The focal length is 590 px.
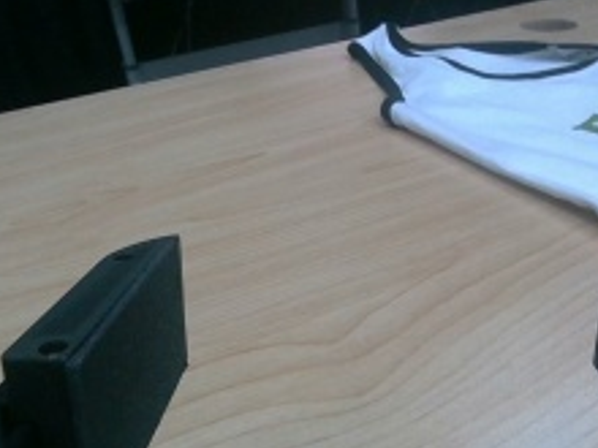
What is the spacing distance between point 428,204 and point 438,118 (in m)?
0.09

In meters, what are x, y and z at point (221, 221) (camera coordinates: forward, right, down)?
(0.274, -0.035, -0.001)

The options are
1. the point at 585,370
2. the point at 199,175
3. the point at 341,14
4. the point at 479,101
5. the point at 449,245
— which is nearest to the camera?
the point at 585,370

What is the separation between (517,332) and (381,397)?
51mm

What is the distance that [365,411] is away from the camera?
0.550 ft

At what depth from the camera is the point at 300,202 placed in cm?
28.1

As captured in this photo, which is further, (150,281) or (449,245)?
(449,245)

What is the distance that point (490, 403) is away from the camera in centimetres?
16.4

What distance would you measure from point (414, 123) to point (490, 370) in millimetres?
186

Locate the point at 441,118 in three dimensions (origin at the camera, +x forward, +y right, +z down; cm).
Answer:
(33.9, 8.3, -6.2)

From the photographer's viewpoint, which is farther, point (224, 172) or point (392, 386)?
point (224, 172)

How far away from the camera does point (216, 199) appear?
0.29 metres

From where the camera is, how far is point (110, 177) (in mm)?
330

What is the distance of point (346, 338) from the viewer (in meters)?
0.20

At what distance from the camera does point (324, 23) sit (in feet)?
6.74

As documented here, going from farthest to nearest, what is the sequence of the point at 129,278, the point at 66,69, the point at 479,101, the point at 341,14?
1. the point at 341,14
2. the point at 66,69
3. the point at 479,101
4. the point at 129,278

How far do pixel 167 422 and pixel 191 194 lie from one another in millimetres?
148

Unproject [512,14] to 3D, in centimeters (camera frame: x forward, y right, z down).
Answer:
(55.8, 20.6, -20.2)

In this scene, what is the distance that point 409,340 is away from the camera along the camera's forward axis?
19.0 centimetres

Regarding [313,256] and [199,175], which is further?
[199,175]

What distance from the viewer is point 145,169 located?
33.5 centimetres

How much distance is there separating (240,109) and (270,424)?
27.5cm
